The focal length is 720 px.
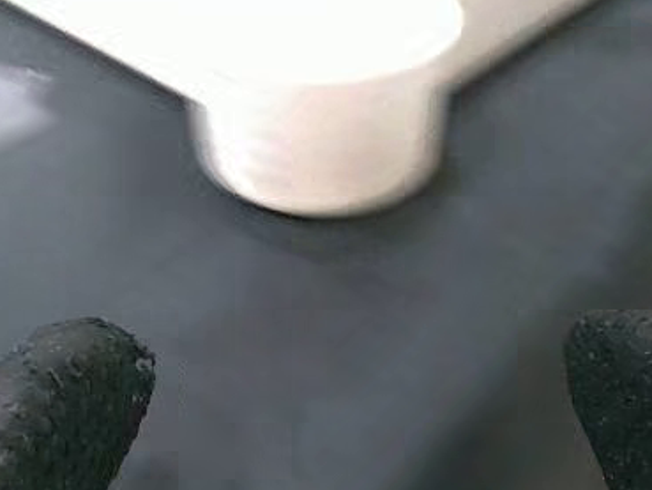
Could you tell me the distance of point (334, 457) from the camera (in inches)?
5.34

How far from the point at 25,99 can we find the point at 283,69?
0.379 ft

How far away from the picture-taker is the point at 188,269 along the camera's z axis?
175 millimetres

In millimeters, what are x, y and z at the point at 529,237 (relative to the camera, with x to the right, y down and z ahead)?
(51, -1, 182)

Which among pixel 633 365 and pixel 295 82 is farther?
pixel 295 82

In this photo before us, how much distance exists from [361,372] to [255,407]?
0.024 metres

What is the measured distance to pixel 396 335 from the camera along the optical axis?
0.158 metres

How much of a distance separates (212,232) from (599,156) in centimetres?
11.2

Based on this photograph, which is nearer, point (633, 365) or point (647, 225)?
point (633, 365)

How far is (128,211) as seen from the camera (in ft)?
0.631

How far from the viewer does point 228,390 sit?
0.147 meters

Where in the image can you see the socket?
(327, 124)

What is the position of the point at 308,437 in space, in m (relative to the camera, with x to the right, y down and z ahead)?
(-0.004, 0.038, 0.138)

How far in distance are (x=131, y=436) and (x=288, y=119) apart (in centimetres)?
9.2

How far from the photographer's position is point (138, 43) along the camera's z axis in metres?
0.236

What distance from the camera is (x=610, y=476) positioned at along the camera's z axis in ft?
0.296

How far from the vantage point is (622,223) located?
190mm
